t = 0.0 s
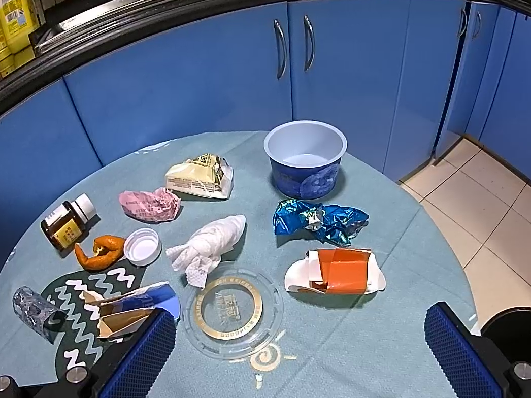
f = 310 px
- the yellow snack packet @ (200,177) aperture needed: 0.048 meters
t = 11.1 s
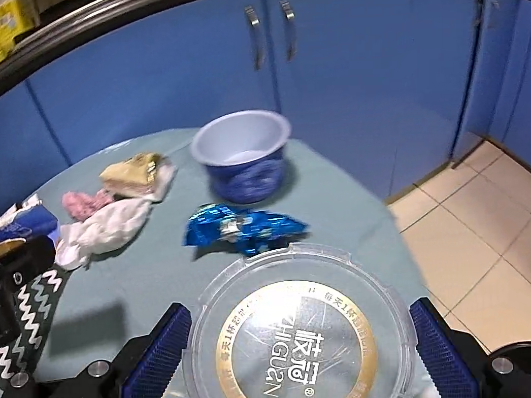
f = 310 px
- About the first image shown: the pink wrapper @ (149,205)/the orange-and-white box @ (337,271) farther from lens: the pink wrapper
